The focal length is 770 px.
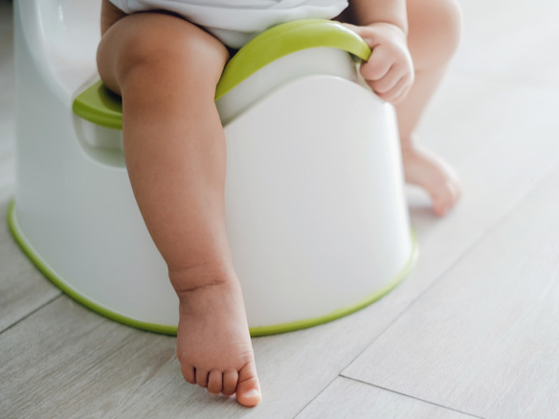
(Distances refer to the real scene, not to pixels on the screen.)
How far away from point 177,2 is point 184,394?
38 cm

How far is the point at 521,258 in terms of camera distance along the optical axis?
2.93 ft

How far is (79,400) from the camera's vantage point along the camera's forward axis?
0.73m

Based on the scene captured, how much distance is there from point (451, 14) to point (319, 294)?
1.27ft

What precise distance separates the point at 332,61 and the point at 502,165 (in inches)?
17.4

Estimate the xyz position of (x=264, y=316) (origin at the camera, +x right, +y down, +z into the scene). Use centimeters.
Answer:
(-2, 11, 81)

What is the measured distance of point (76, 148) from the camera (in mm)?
831

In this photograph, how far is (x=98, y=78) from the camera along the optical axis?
895 mm

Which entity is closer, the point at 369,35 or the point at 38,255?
the point at 369,35

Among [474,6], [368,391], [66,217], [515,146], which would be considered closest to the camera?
[368,391]

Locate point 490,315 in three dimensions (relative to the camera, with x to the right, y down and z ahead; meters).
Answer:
(0.22, 0.11, 0.80)

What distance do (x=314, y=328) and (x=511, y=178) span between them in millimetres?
419

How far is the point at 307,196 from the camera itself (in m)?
0.77

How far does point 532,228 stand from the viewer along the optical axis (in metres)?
0.95

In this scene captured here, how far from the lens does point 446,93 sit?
54.0 inches

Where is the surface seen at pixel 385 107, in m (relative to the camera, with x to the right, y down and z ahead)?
(0.11, -0.11, 0.82)

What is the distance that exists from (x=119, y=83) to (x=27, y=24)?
0.24 meters

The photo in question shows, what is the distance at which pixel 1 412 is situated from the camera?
718 mm

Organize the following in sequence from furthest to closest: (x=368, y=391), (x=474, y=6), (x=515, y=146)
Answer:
(x=474, y=6), (x=515, y=146), (x=368, y=391)

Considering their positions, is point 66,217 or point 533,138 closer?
point 66,217

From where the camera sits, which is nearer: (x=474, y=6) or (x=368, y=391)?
(x=368, y=391)

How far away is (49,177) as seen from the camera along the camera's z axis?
90cm

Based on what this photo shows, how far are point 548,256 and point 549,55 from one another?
716 mm
